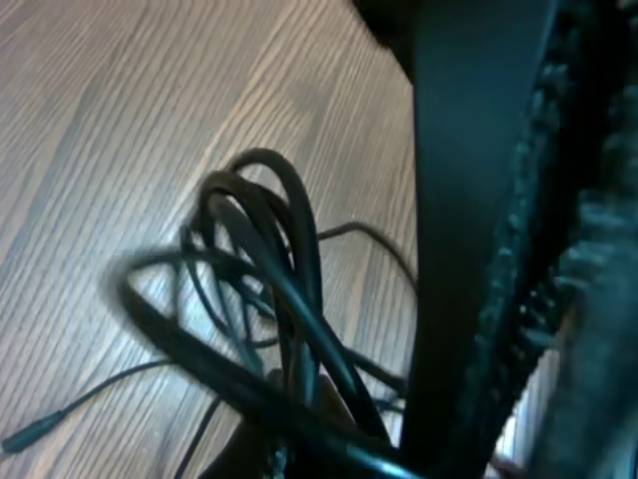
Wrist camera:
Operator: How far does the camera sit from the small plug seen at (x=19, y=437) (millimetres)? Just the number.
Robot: 286
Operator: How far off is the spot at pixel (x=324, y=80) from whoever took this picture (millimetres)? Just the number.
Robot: 420
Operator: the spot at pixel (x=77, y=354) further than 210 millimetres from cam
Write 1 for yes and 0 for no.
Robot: 1
